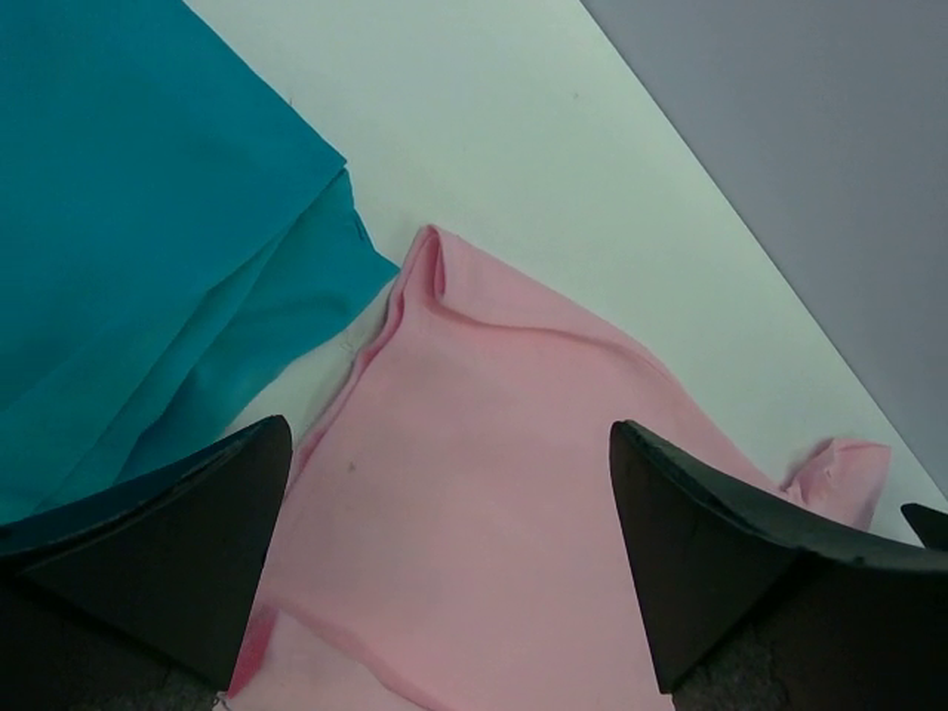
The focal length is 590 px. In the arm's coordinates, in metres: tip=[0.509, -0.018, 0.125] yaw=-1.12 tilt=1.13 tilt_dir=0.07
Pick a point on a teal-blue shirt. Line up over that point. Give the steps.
Teal-blue shirt: pixel (135, 222)
Where the gripper would land: (298, 426)
Offset right in the picture ≈ -0.064 m
Offset up in the picture ≈ 0.062 m
Picture right, in the arm's axes = (cos(yaw), sin(yaw)) = (cos(-1.12), sin(-1.12)) = (0.436, -0.900)
Picture up, in the arm's axes = (-sin(yaw), cos(yaw)) = (0.900, 0.436)
Move = offset right · picture right + offset up · picture up = -0.064 · (0.436, -0.900) + 0.062 · (0.900, 0.436) = (0.028, 0.085) m
Goal = tip + move = (0.509, -0.018) + (0.028, 0.085) = (0.537, 0.067) m
Distance to move = √(0.028² + 0.085²) = 0.089 m
Lined up before moving (within 0.02 m)? 0.089 ≥ 0.02, so no
